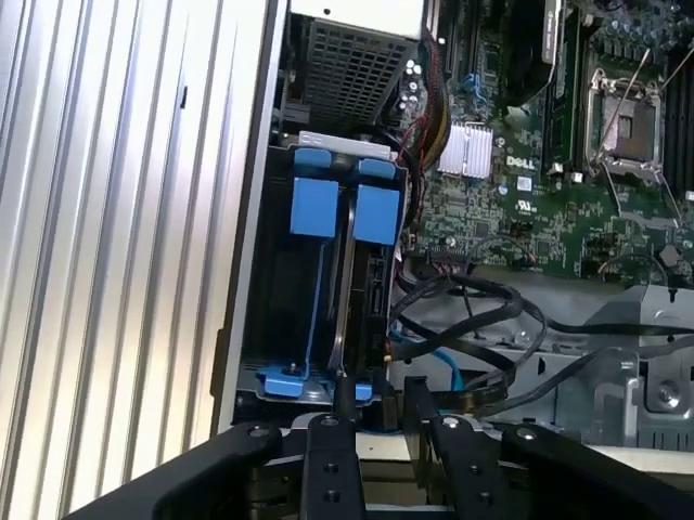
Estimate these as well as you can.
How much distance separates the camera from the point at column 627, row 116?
Around 0.386 m.
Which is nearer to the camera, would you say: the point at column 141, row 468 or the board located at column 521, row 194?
I'd say the point at column 141, row 468.
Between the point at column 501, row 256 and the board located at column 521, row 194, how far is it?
Approximately 0.057 m.
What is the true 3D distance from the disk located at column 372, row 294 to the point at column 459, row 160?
About 0.192 m, straight-line.
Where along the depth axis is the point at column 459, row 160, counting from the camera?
Around 0.348 m.
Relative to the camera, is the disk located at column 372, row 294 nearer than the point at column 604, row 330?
yes
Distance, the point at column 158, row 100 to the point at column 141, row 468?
approx 0.283 m
